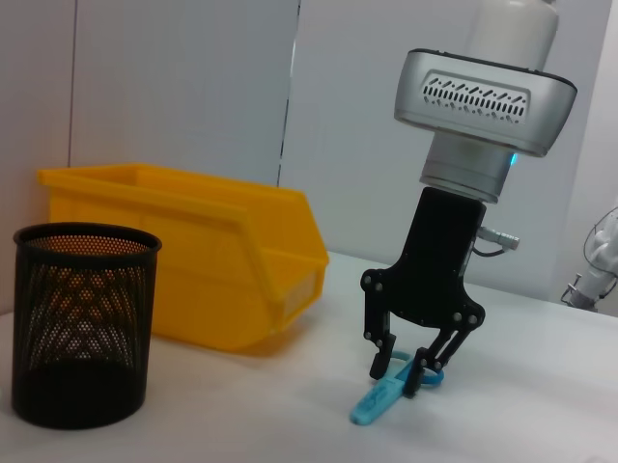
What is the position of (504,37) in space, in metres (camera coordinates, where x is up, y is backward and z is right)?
(0.119, -0.359, 0.122)

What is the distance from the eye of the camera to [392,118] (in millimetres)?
817

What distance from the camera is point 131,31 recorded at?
561 millimetres

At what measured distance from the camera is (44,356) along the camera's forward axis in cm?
33.6

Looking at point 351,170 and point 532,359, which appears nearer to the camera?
point 532,359

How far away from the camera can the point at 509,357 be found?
0.546 metres

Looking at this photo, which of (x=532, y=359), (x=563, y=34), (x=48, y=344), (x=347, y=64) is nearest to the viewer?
(x=48, y=344)

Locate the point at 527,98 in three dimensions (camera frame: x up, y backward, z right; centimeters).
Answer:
(7.6, -33.3, 12.6)

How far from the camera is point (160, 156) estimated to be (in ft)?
2.093

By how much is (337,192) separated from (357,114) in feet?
0.380

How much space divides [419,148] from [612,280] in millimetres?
1380

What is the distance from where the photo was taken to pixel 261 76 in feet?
2.596

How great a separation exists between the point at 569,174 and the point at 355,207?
0.930 ft

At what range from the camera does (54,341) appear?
33.4 centimetres

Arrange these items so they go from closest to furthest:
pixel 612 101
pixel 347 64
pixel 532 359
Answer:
pixel 532 359 → pixel 347 64 → pixel 612 101

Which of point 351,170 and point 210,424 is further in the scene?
point 351,170

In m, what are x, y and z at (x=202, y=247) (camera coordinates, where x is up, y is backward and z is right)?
(-0.010, -0.448, -0.076)

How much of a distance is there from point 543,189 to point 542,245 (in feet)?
0.242

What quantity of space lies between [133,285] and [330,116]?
56.3 centimetres

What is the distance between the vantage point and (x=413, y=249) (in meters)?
0.404

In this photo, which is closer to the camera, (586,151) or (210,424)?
(210,424)

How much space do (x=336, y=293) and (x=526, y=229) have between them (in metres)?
0.291

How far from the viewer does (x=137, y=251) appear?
0.392 meters
